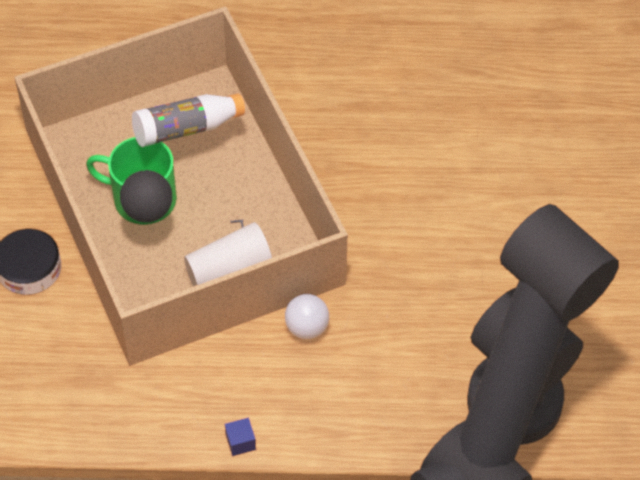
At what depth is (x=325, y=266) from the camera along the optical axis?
234.5 centimetres

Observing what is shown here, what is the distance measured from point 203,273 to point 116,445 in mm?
243

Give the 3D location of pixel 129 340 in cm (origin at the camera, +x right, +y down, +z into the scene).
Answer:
(-23.5, 12.4, 228.8)

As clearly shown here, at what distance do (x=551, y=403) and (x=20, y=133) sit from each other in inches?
32.14

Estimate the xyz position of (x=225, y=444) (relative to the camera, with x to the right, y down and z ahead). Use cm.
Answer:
(-11.6, 25.2, 228.1)

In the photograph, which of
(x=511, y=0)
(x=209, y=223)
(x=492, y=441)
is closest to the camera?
(x=492, y=441)

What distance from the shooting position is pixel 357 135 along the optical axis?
2.534 m

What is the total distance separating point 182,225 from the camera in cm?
245.0

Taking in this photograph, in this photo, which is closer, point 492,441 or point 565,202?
point 492,441

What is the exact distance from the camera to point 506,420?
2111mm

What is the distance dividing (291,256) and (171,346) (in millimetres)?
198

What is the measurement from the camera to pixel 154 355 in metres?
2.344

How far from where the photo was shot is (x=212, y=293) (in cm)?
228.1

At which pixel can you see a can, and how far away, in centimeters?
(29, 261), 238.0 centimeters

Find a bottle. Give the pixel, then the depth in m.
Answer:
(184, 117), 2.398 m

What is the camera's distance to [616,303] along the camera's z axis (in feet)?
7.852

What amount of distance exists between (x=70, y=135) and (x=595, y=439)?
2.687 feet

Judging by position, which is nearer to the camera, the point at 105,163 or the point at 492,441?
the point at 492,441

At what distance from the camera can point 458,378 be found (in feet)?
7.653
